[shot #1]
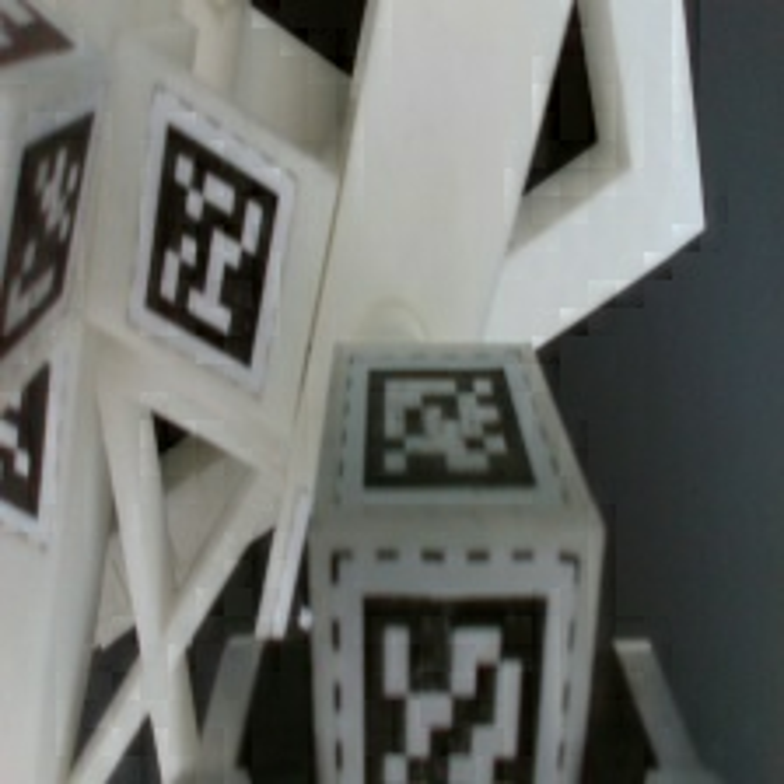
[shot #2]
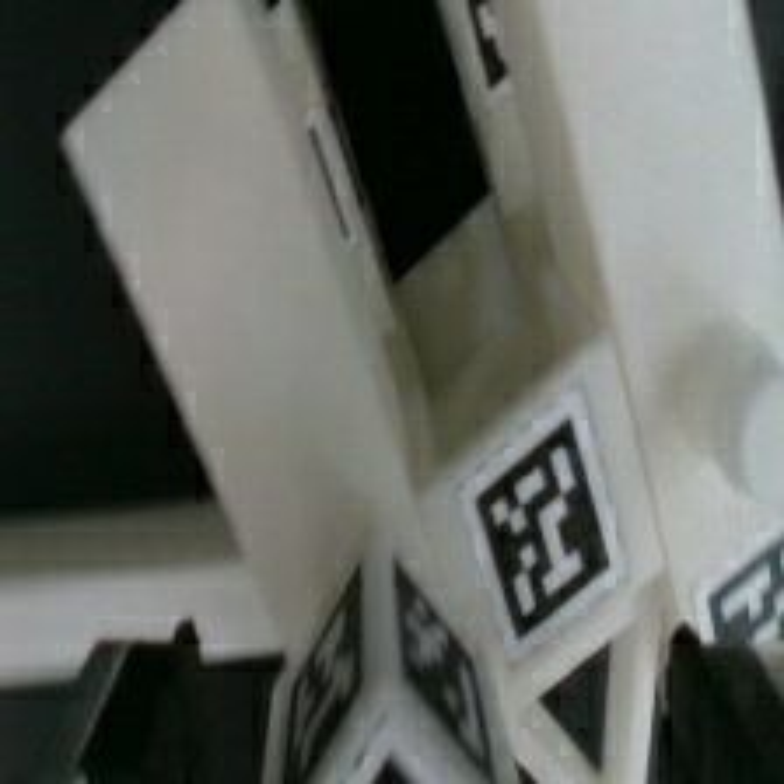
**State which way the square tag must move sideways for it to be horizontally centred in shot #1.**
right

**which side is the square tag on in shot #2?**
right

